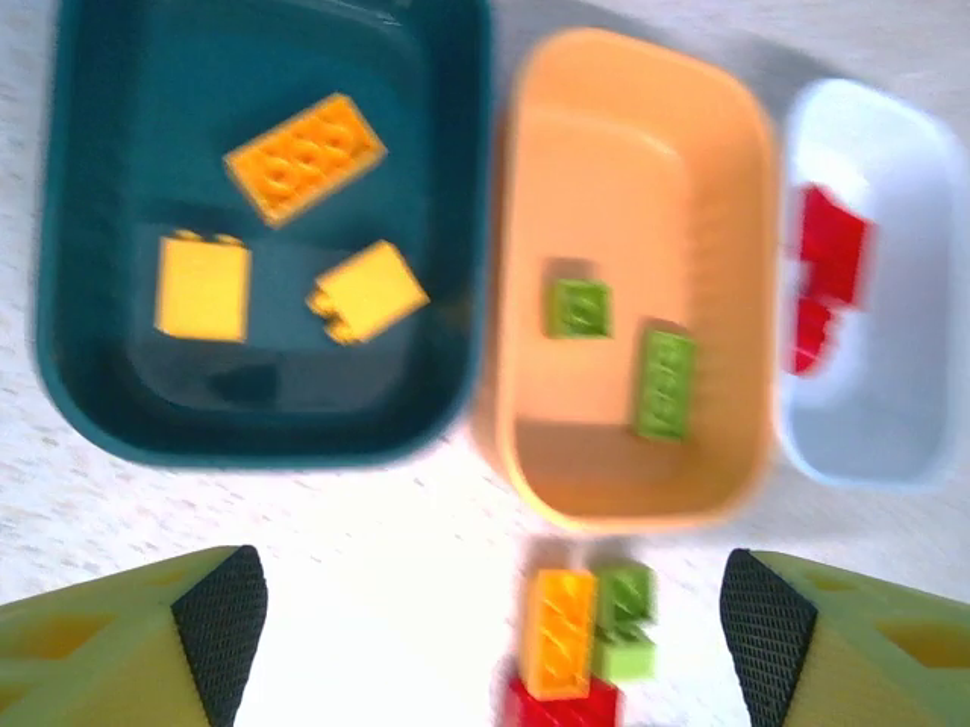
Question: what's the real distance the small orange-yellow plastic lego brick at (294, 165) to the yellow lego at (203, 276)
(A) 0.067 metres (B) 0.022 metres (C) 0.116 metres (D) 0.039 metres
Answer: A

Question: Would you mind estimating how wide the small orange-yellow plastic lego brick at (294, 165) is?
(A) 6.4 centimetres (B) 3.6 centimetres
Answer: B

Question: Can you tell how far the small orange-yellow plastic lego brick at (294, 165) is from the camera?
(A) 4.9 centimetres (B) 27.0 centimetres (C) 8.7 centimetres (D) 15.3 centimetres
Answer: B

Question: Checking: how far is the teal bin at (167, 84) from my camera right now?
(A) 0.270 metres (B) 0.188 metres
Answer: A

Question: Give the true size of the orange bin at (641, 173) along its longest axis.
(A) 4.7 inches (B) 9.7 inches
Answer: B

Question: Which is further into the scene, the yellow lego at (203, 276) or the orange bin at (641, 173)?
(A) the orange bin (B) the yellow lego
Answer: A

